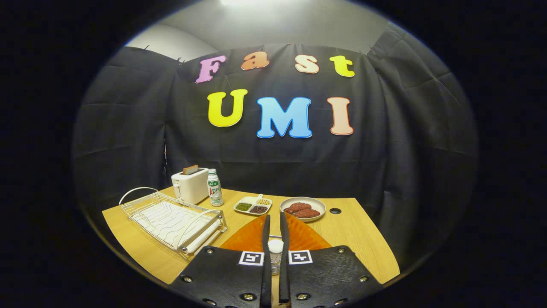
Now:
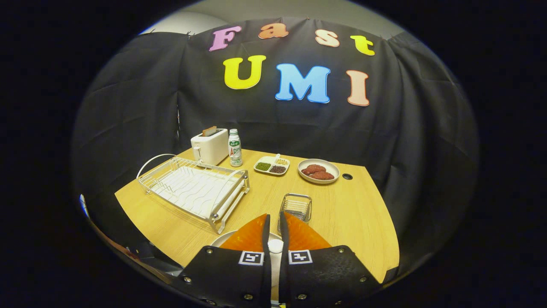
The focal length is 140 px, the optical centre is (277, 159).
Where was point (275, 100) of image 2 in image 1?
[257, 138]
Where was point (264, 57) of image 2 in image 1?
[245, 91]
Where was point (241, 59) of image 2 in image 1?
[224, 93]
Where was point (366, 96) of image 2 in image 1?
[350, 124]
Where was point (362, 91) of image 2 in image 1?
[345, 118]
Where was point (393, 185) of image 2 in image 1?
[388, 210]
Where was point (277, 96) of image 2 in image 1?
[258, 134]
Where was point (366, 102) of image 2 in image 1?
[350, 130]
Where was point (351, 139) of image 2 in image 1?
[339, 171]
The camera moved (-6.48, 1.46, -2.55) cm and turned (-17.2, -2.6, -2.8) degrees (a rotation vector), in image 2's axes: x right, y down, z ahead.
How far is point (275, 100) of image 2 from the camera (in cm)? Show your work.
Match in image 1: (257, 138)
Lens distortion: too large to triangulate
Depth by eye: about 81.5 cm
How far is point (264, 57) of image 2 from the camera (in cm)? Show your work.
Match in image 1: (245, 91)
Lens distortion: too large to triangulate
Depth by eye: about 68.0 cm
